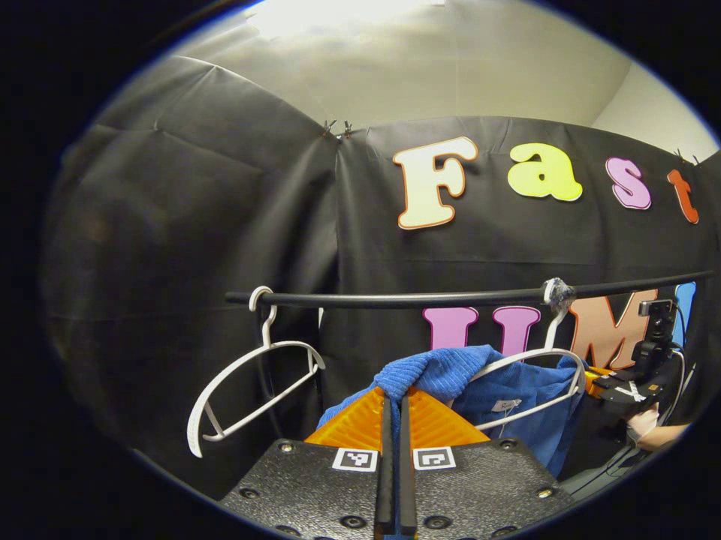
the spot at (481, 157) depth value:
582 mm
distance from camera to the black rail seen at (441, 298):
230 mm
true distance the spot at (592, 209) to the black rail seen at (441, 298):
606 mm
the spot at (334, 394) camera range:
752 mm
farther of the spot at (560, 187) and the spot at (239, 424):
The spot at (560, 187)
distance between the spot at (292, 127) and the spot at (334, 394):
1048 mm
